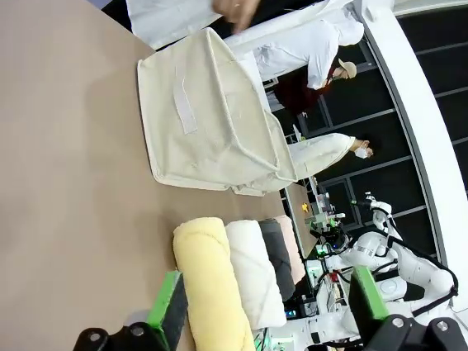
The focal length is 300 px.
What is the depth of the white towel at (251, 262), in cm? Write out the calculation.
Actual size ≈ 20.7 cm
Endpoints: (241, 220), (268, 326)
Size in the image = √((268 - 241)² + (326 - 220)²) = 109 px
Depth = focal length × actual size / size in the image = 300 × 20.7 / 109 = 57.0 cm
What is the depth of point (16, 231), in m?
0.184
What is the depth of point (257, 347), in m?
0.904
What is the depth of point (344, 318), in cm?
97.1
